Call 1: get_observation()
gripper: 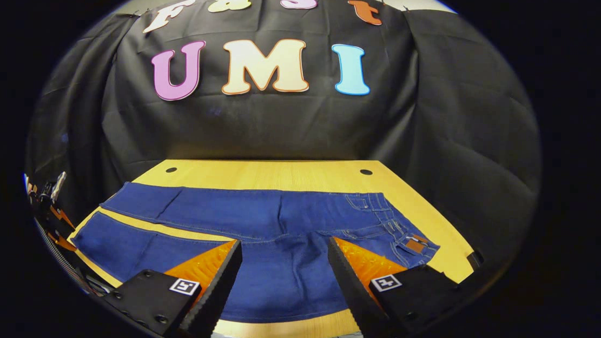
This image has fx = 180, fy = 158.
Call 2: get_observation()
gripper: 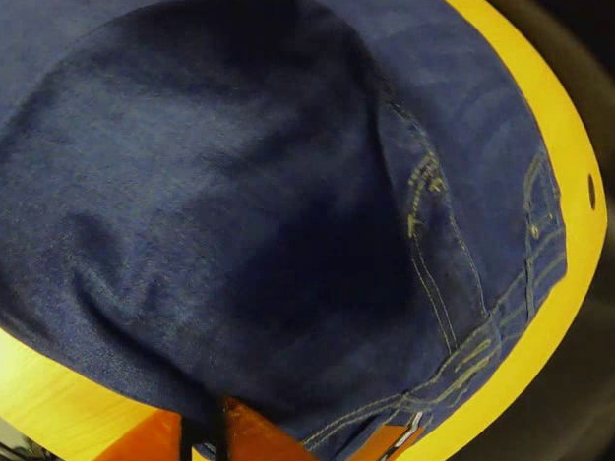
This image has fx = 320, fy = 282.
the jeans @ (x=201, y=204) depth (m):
0.102
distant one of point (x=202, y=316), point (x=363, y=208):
point (x=363, y=208)
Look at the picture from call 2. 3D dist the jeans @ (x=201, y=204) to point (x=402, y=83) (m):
0.113
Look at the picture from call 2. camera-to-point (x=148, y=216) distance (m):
0.095
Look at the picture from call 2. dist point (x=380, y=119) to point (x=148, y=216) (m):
0.103
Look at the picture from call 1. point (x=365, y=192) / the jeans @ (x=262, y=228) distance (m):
0.372
